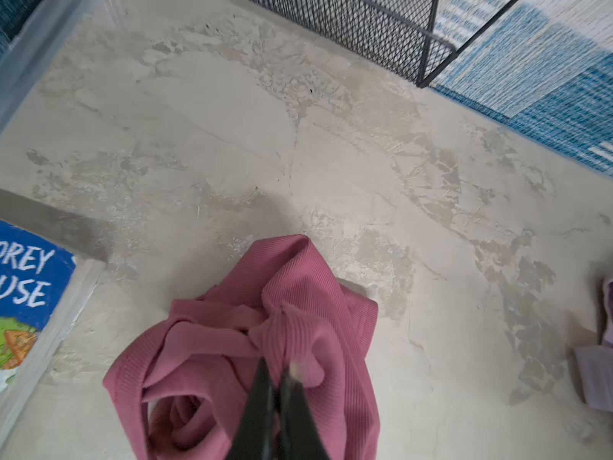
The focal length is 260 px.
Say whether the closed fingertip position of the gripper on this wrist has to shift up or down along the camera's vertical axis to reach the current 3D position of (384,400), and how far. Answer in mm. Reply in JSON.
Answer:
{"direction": "down", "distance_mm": 106}

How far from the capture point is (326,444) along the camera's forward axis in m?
0.10

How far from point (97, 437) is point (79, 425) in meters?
0.02

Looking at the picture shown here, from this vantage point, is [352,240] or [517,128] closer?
[352,240]

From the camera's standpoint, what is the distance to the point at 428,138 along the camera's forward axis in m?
0.36

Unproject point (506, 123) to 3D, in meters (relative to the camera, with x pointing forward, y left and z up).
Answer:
(0.446, -0.314, 0.160)

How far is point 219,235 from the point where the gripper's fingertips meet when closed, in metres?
0.17

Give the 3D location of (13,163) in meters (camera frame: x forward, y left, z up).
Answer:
(0.196, 0.259, 0.055)

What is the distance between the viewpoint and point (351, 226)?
294 millimetres

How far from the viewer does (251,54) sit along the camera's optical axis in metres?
0.30

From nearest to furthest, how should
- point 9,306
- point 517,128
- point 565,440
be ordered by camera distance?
point 9,306 < point 565,440 < point 517,128

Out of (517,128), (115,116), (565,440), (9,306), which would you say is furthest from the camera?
(517,128)

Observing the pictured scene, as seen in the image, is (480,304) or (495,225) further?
(495,225)

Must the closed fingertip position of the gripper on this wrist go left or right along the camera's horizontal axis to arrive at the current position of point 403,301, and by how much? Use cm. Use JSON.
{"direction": "right", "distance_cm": 11.5}

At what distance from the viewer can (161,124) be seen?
247 mm

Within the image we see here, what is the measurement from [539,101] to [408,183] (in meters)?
0.25

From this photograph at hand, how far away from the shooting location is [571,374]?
1.151ft

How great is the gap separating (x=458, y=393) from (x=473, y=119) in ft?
1.10

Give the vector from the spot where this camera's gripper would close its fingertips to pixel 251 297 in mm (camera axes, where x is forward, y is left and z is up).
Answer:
(101, 31, 0)

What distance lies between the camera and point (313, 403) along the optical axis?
10.1cm

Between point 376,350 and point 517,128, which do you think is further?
point 517,128

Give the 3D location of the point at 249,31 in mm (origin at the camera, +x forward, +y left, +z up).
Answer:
(305, 71, 230)

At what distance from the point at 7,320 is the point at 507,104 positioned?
0.61 meters

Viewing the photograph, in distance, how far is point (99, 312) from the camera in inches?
7.81

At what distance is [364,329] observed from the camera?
257 mm

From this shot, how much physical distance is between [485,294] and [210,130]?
0.36m

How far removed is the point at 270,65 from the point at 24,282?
30.6 cm
